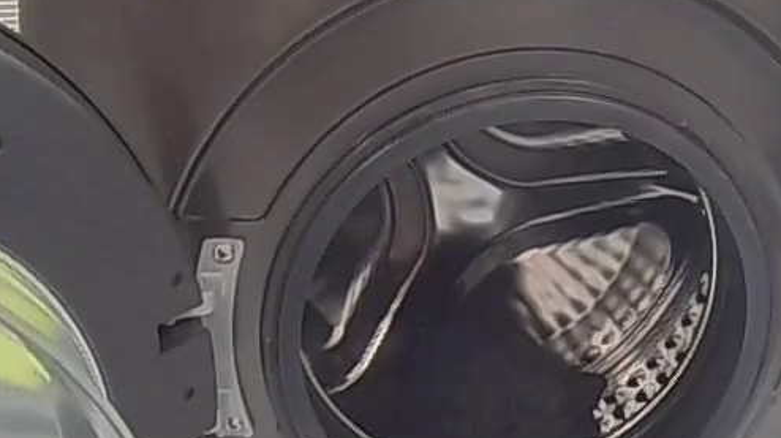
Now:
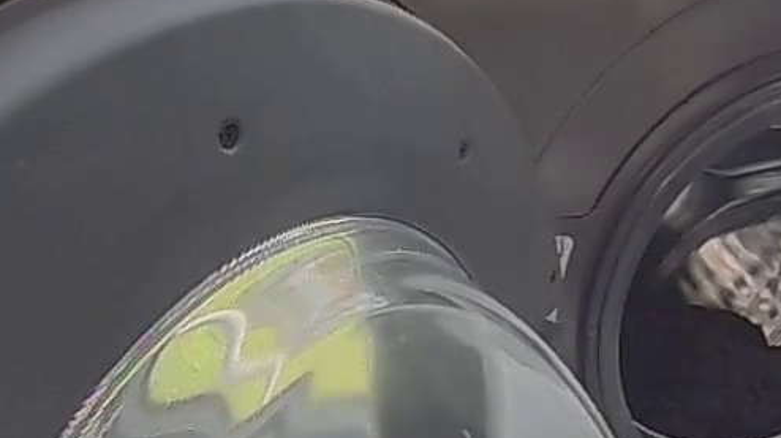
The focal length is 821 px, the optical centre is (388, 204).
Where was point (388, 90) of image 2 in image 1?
out of view
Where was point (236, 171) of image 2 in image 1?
out of view
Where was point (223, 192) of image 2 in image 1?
out of view
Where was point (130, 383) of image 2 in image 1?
out of view
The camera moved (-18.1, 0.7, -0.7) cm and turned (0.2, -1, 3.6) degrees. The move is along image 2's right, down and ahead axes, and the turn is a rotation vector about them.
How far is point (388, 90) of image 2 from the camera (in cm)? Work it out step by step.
In image 1: out of view, so can't triangulate
Estimated depth ≈ 26.8 cm
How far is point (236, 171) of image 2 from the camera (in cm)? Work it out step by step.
In image 1: out of view, so can't triangulate
Estimated depth ≈ 21.5 cm
